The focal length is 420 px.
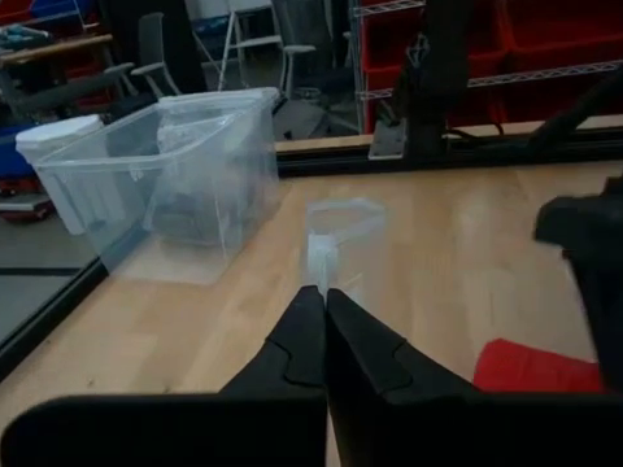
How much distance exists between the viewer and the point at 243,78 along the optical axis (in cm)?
487.6

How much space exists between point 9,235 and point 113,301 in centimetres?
276.9

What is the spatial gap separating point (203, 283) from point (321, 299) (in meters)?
0.363

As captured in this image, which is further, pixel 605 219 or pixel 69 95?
pixel 69 95

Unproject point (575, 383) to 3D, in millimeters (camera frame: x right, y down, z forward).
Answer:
(155, 88, 252)

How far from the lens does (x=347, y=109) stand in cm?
319.6

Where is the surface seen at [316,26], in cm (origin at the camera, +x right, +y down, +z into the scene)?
(3.1, -154.1, 313.1)

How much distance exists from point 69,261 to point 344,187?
6.810 feet

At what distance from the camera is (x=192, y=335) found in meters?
0.369

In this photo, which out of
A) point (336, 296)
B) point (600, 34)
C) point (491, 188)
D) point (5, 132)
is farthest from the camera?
point (5, 132)

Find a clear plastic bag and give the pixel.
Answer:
(339,234)

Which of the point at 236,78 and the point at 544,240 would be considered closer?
the point at 544,240

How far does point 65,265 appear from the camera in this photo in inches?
84.41

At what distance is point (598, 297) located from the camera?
0.215m

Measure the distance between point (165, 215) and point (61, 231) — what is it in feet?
8.287

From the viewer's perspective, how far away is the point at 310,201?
0.575 metres

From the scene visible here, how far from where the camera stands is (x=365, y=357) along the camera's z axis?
7.0 cm

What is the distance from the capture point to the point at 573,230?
170 millimetres
